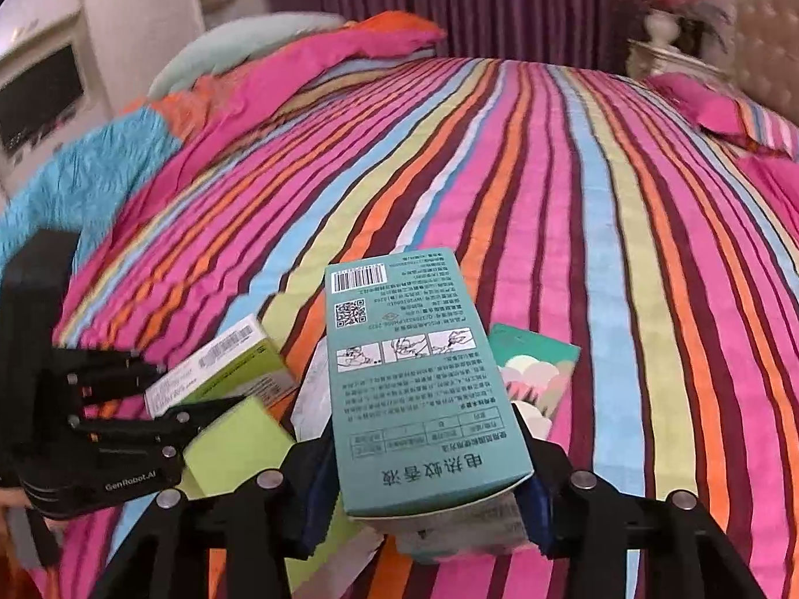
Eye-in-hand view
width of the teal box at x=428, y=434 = 0.045 m.
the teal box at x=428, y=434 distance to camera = 0.083 m.
